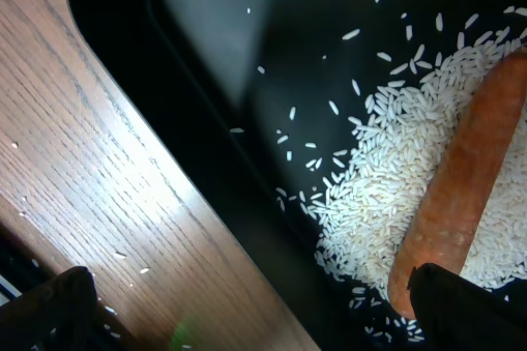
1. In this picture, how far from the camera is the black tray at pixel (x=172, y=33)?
About 14.5 cm
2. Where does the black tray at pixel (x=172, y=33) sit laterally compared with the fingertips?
Left 3.3 cm
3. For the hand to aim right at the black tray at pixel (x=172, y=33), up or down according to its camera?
Up
